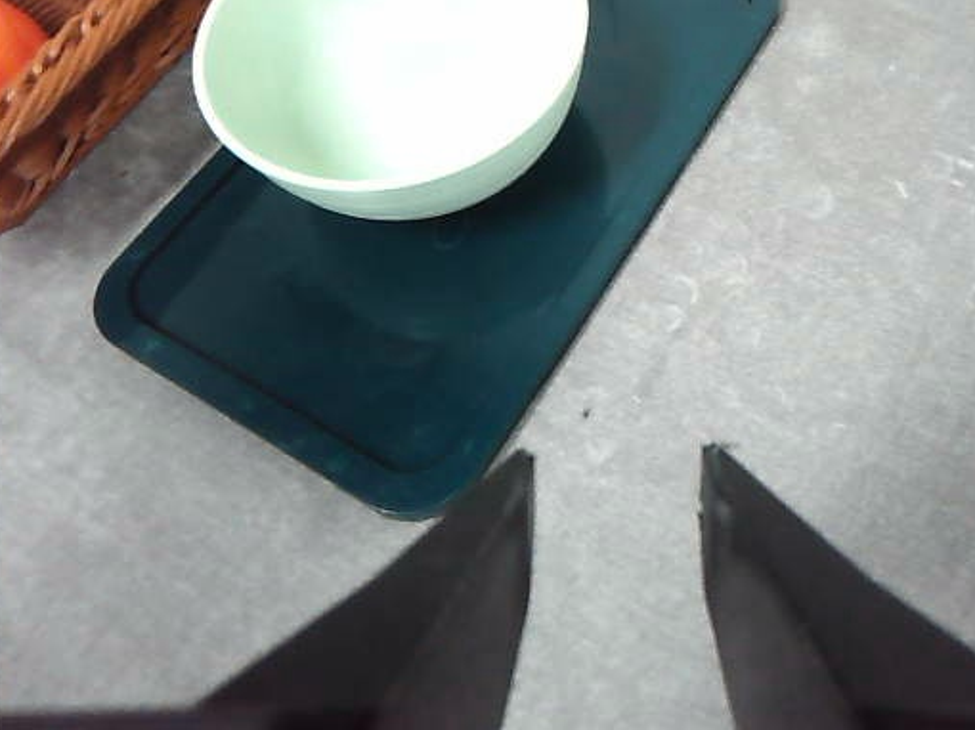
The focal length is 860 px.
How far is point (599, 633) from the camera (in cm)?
25.9
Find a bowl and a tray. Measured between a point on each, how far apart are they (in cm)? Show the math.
Bowl: pixel (389, 60), depth ≈ 34.4 cm
Tray: pixel (389, 352), depth ≈ 30.1 cm
Difference in the image plane ≈ 11.3 cm
Depth difference = 34.4 − 30.1 = 4.3 cm
Straight-line distance = √(difference in the image plane² + depth difference²) = √(11.3² + 4.3²) = 12.1 cm
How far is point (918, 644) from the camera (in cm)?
7.5
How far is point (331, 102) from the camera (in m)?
0.33
